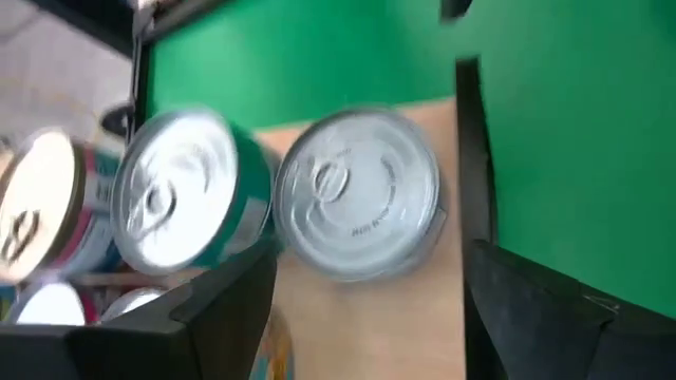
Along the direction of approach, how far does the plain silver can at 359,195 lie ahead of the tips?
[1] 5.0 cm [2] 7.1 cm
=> 1
